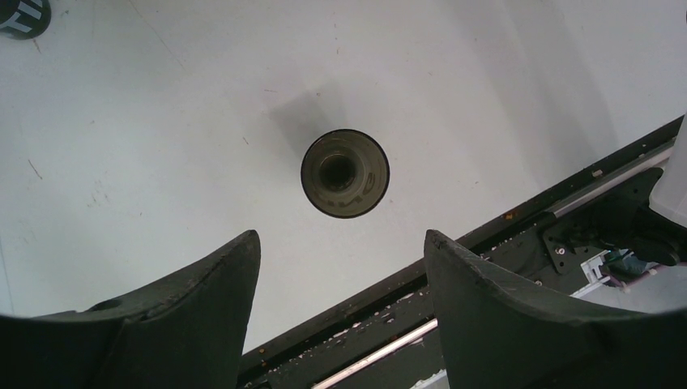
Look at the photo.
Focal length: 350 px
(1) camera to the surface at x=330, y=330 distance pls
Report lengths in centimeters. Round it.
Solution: 46 cm
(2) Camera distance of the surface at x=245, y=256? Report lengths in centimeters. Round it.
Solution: 13 cm
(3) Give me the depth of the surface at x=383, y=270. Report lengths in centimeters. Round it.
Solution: 46 cm
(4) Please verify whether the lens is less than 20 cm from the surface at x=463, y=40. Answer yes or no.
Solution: no
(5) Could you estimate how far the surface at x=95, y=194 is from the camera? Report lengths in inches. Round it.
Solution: 16 in
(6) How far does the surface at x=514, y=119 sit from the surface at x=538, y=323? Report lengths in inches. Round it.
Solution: 18 in
